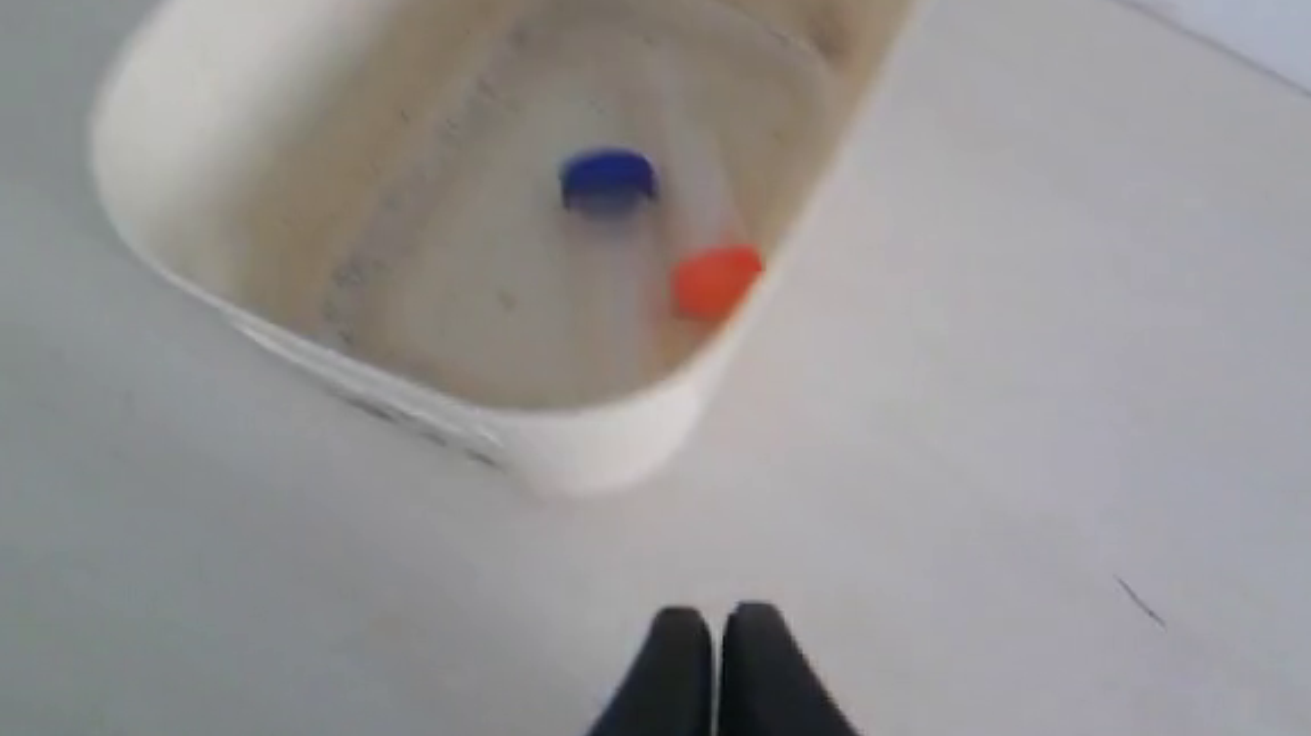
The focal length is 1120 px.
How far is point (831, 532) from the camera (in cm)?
40.1
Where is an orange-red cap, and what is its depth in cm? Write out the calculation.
Pixel: (712, 276)
Endpoints: (676, 304), (761, 261)
Span in pixels = sqrt((761 - 676)^2 + (304 - 261)^2) = 95 px
Actual span ≈ 3.6 cm
Depth = focal length * actual span / span in pixels = 1120 * 3.6 / 95 = 42.4 cm
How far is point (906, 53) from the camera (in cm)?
47.7
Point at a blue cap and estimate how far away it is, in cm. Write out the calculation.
Pixel: (609, 176)
Endpoints: (559, 183), (657, 183)
Span in pixels = 657 - 559 = 98 px
Actual span ≈ 3.8 cm
Depth = focal length * actual span / span in pixels = 1120 * 3.8 / 98 = 43.4 cm
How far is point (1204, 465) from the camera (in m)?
0.420
